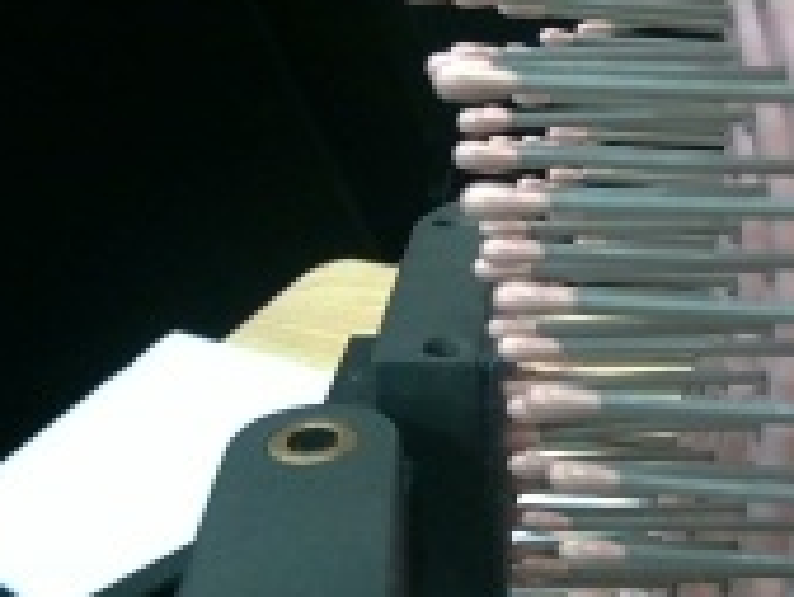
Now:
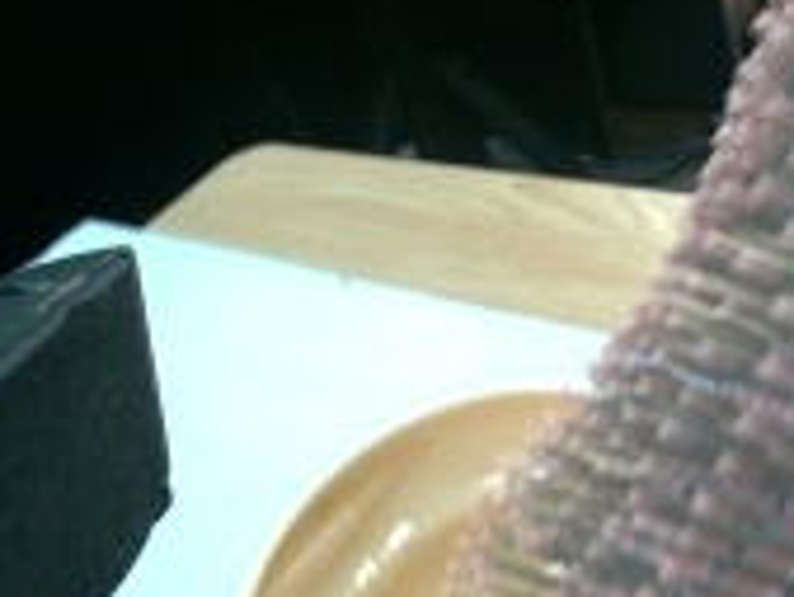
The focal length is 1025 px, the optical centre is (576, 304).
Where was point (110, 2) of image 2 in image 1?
[187, 99]
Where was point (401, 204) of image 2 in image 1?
hidden
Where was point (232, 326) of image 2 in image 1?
hidden
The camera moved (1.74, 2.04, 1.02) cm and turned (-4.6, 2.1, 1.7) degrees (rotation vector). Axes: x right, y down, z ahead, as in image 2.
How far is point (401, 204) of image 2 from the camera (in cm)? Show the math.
Same point in image 1: hidden, so can't triangulate
Estimated depth ≈ 47.5 cm
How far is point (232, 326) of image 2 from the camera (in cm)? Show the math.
Same point in image 1: hidden, so can't triangulate
Estimated depth ≈ 41.5 cm
